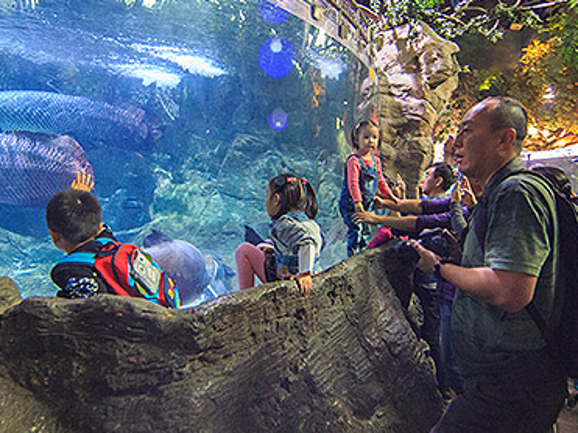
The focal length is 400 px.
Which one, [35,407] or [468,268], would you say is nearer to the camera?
[35,407]

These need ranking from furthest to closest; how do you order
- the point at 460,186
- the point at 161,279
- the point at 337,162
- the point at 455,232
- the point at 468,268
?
the point at 337,162 → the point at 460,186 → the point at 455,232 → the point at 161,279 → the point at 468,268

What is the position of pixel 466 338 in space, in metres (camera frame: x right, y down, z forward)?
(0.76, 0.53, 1.70)

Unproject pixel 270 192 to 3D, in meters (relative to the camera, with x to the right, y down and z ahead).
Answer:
(-0.12, -0.15, 2.53)

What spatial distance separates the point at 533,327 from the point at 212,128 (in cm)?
627

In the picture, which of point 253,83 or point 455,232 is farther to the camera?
point 253,83

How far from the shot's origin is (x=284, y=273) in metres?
2.54

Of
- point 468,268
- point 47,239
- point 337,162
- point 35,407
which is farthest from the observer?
point 337,162

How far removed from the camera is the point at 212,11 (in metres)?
5.52

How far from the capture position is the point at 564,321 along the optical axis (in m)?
1.55

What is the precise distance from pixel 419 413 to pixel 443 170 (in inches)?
72.9

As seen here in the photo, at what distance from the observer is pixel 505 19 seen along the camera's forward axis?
10919mm

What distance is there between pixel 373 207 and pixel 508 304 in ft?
6.75

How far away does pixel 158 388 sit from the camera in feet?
4.89

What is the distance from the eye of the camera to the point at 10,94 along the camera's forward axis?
208 inches

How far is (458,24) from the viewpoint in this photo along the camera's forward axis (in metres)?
9.77

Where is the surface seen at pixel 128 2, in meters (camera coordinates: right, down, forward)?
(-2.18, -2.89, 5.42)

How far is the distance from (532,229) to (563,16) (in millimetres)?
11338

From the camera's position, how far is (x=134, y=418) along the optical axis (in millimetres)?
1426

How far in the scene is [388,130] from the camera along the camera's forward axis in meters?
8.38

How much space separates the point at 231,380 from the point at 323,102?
5754 millimetres

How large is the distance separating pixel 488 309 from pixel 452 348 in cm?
31

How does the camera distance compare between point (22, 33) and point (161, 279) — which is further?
point (22, 33)
